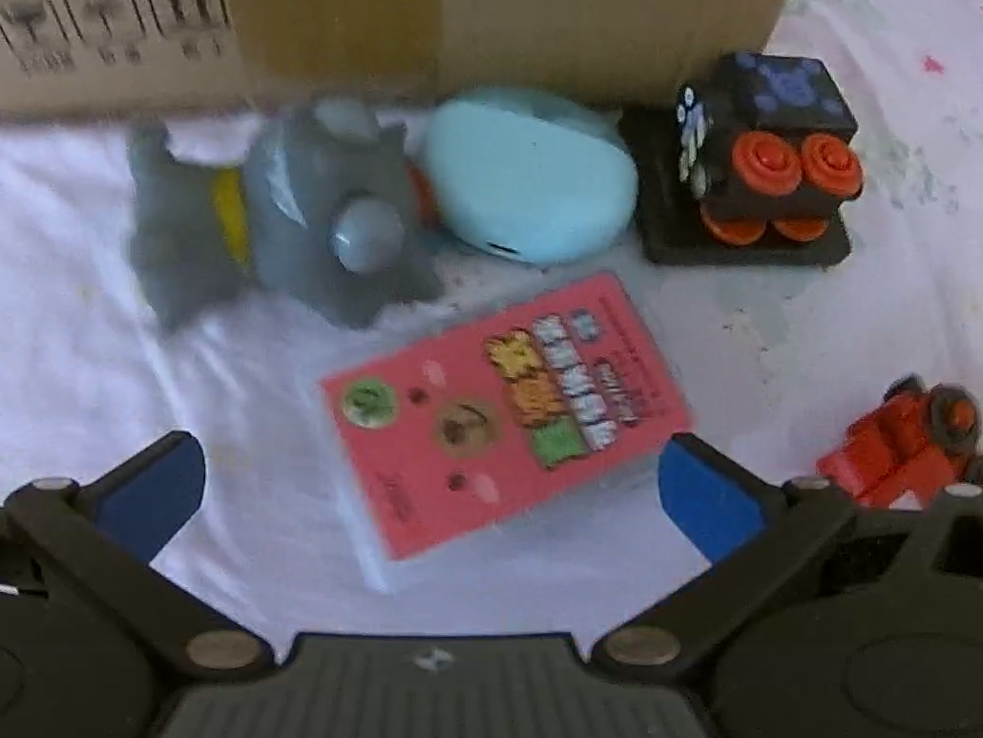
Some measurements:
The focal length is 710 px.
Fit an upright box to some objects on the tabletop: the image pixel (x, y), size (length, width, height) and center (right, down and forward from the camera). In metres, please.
gray plush toy: [322, 209], [0.069, 0.043, 0.040], [-0.049, -0.031, 0.159] m

